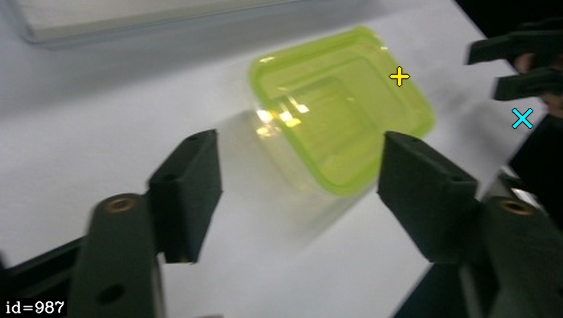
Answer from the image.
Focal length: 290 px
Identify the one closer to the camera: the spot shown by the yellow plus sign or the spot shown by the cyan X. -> The spot shown by the yellow plus sign.
